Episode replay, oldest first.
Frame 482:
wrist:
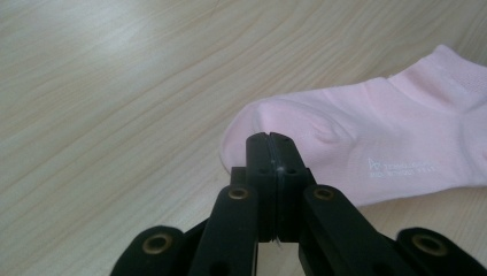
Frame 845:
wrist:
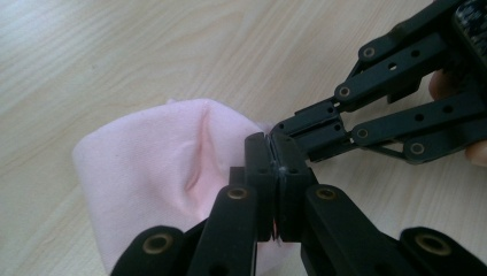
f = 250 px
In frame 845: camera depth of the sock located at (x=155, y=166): 107 millimeters
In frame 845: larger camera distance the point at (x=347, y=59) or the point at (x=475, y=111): the point at (x=347, y=59)
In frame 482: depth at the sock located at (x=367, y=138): 163 millimeters
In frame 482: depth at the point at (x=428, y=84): 167 millimeters
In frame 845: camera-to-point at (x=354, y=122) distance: 176 millimeters
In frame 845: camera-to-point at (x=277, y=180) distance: 80 millimeters
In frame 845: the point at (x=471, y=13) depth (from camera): 100 millimeters
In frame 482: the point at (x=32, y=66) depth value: 183 millimeters
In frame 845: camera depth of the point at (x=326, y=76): 187 millimeters
